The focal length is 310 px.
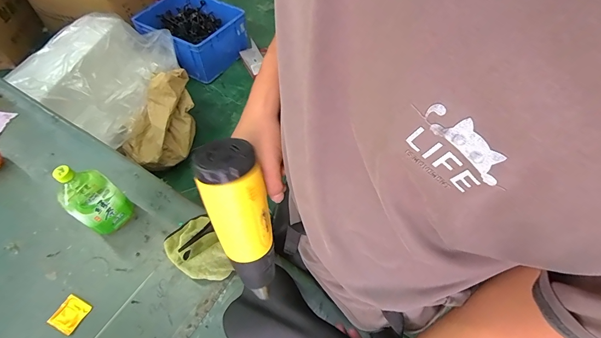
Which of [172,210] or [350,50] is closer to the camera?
[350,50]

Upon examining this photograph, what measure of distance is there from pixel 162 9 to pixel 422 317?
2.366 meters

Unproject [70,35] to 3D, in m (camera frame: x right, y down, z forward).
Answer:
(-1.249, -0.721, 1.677)

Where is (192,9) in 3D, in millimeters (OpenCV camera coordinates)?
(-726, -1073, 2095)

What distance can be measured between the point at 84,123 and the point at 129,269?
1231 mm

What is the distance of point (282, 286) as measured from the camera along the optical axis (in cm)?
57.0

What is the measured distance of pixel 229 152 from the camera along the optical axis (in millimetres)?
347

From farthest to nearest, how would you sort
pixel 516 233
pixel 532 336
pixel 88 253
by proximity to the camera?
1. pixel 88 253
2. pixel 532 336
3. pixel 516 233

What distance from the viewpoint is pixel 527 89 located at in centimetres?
13.2

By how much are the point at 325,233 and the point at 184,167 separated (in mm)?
1480

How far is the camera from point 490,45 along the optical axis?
134 mm

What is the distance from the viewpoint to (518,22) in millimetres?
125

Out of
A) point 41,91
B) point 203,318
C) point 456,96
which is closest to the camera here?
point 456,96

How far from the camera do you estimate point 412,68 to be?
0.157 metres

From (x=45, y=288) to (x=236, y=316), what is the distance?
1.489ft

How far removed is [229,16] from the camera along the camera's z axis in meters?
2.021

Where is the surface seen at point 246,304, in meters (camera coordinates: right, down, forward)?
(-0.101, 0.252, 0.578)

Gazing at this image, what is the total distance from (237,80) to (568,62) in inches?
81.09

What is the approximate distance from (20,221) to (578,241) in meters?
1.037

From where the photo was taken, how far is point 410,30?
153 millimetres

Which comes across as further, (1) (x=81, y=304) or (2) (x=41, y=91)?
(2) (x=41, y=91)

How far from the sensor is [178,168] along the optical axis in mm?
1662

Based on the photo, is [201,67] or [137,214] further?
[201,67]
